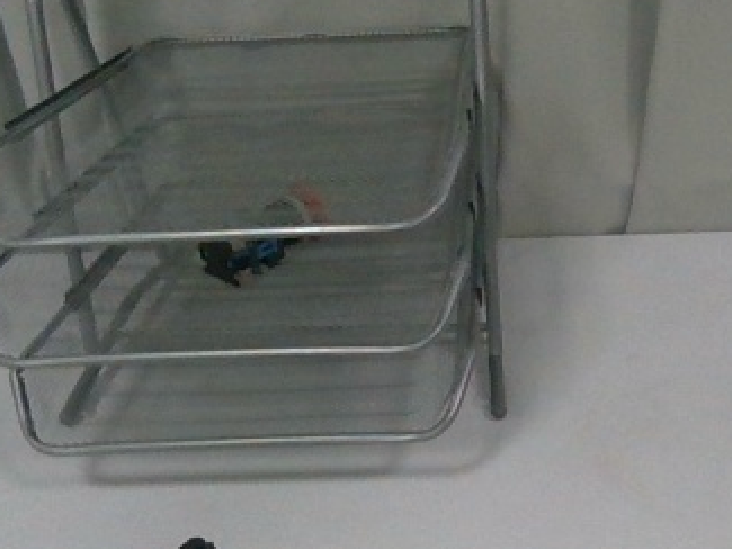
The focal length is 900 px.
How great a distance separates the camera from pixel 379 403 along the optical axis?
1.906ft

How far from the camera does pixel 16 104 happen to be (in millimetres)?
762

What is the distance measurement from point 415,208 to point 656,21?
23.0 cm

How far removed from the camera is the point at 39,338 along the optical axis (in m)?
0.537

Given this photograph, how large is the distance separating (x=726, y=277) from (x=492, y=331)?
0.233 metres

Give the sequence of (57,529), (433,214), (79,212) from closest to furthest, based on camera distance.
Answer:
(433,214)
(57,529)
(79,212)

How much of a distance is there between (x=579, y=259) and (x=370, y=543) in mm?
355

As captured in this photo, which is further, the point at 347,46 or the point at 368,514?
the point at 347,46

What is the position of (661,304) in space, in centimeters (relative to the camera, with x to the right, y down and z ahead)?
(22.4, 2.3, 66.2)

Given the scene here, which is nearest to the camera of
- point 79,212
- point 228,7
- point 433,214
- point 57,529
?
point 433,214

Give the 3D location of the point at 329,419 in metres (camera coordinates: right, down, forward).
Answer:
(-0.022, 0.093, 0.572)

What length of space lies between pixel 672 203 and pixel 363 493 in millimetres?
401

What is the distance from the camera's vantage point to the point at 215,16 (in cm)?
68.7

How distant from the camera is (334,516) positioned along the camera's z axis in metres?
0.490

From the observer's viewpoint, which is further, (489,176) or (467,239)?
(489,176)

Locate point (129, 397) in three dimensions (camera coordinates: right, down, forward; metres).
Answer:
(-0.156, 0.083, 0.616)

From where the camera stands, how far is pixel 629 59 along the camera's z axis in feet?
2.243

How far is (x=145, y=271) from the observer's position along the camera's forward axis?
75.1 centimetres

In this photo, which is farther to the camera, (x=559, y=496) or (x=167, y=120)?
(x=167, y=120)

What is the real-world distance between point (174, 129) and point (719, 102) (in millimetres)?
426

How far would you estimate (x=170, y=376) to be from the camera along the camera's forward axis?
2.080 ft

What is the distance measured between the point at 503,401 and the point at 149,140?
1.134 ft

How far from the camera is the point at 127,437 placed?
0.575m
